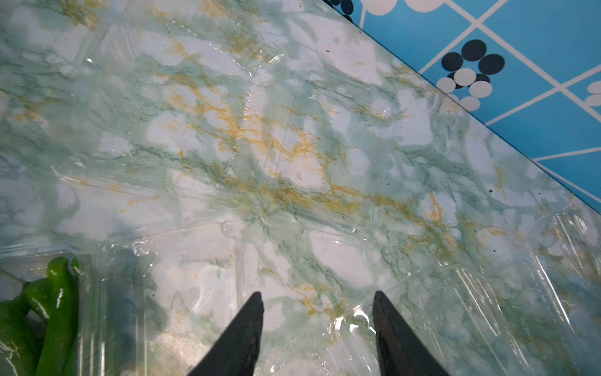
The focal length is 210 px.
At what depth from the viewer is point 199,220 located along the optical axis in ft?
0.73

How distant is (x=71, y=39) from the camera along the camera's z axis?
23.2 cm

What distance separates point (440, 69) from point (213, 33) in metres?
0.29

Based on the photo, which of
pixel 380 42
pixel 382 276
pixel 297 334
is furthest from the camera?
pixel 380 42

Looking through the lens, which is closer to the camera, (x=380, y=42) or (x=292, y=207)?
(x=292, y=207)

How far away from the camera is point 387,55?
0.29 metres

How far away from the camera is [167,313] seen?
20.6 cm

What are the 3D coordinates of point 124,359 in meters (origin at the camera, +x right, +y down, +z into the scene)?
(-0.174, 0.152, 0.196)

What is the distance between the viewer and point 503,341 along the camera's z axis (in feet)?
0.81

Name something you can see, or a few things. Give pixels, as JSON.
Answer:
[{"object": "peppers", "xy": [55, 309]}]

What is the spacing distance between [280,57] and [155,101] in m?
0.15

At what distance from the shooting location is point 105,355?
0.20m

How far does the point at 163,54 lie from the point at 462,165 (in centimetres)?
38.9

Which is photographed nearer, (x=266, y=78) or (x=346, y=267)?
(x=346, y=267)

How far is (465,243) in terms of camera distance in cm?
25.7

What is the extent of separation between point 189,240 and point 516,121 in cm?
41.9

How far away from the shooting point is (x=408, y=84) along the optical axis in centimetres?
28.2

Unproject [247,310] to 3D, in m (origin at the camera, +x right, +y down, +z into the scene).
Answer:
(-0.026, 0.049, 0.088)
